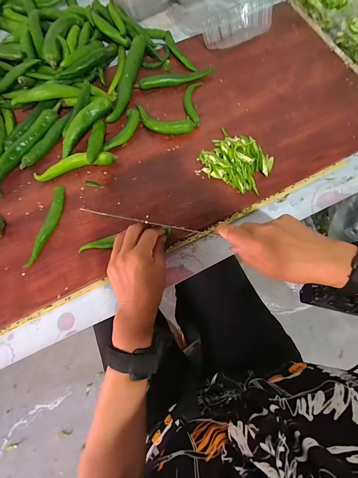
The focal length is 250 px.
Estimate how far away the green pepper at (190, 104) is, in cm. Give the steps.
Opposite edges: (199, 81), (195, 126)
True size ≈ 8.2 cm
Apparent size = √((199 - 195)² + (126 - 81)²) = 45 px
Distance = focal length · true size / apparent size = 250 · 8.2 / 45 = 45.6 cm
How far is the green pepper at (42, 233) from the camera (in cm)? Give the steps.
Opposite edges: (62, 186), (29, 266)
True size ≈ 13.4 cm
Apparent size = √((62 - 29)² + (266 - 186)²) = 87 px
Distance = focal length · true size / apparent size = 250 · 13.4 / 87 = 38.5 cm
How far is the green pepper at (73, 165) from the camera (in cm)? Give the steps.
Opposite edges: (33, 176), (114, 154)
True size ≈ 14.0 cm
Apparent size = √((114 - 33)² + (176 - 154)²) = 84 px
Distance = focal length · true size / apparent size = 250 · 14.0 / 84 = 41.7 cm
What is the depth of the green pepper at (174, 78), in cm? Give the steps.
Opposite edges: (135, 85), (209, 74)
True size ≈ 14.3 cm
Apparent size = √((209 - 135)² + (85 - 74)²) = 75 px
Distance = focal length · true size / apparent size = 250 · 14.3 / 75 = 47.7 cm
